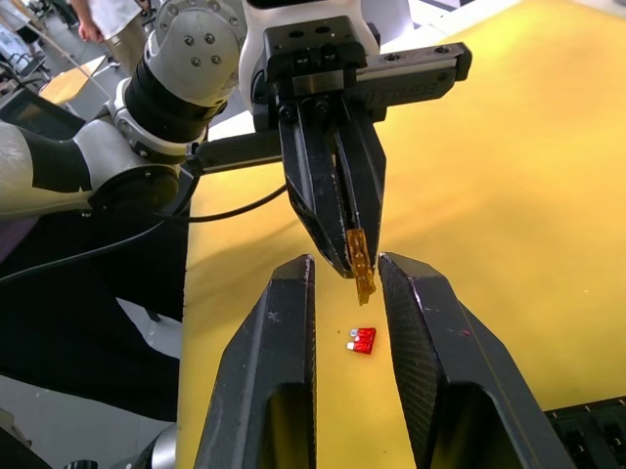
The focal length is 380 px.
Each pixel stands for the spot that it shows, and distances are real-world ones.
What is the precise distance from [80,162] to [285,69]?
0.199m

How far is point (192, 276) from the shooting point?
386mm

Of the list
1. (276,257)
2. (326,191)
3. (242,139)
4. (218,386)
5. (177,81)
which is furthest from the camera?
(276,257)

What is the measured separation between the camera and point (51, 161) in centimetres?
25.1

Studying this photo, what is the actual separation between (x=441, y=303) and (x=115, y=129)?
269 millimetres

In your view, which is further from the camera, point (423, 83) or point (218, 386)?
point (423, 83)

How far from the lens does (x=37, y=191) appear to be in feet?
0.811

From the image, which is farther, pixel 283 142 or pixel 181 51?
pixel 181 51

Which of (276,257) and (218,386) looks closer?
(218,386)

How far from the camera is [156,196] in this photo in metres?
0.298

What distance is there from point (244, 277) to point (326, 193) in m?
0.251

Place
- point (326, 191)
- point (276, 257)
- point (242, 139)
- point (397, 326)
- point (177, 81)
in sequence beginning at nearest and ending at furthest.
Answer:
point (397, 326) < point (326, 191) < point (242, 139) < point (177, 81) < point (276, 257)

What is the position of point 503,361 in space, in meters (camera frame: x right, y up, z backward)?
(0.032, -0.022, -0.062)

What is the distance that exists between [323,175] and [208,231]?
319 mm

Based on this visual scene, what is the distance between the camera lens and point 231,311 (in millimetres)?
336

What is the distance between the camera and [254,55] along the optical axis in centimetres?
16.0

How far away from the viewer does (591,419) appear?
6.92 inches

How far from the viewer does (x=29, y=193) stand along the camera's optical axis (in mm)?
245

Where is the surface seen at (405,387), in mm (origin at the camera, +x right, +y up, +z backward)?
(19, -33, -78)

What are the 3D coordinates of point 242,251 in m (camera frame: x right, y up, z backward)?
(-0.068, -0.024, -0.380)

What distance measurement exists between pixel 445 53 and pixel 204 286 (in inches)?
11.62

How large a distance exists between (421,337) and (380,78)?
0.114 m

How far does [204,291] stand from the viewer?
36.5 centimetres
